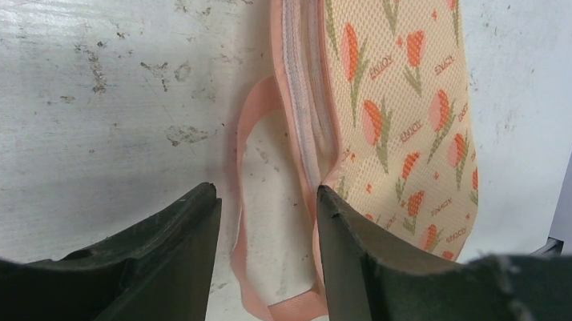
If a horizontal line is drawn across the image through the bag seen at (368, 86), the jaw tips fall below it.
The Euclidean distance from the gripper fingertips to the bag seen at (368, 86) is 10 cm.
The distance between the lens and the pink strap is 26 cm.
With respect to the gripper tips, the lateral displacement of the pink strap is 2 cm to the right.
